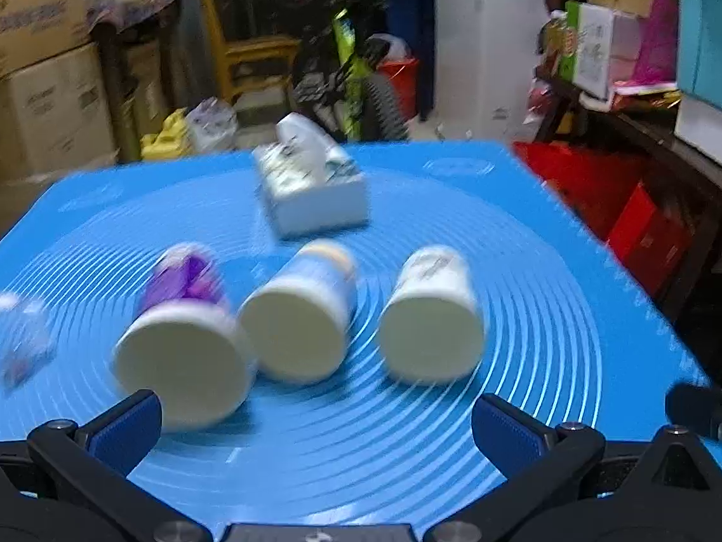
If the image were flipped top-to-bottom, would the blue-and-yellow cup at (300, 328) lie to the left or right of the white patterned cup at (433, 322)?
left
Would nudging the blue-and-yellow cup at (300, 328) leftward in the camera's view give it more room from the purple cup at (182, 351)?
no
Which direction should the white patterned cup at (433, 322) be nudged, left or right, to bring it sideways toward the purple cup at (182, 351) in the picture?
left
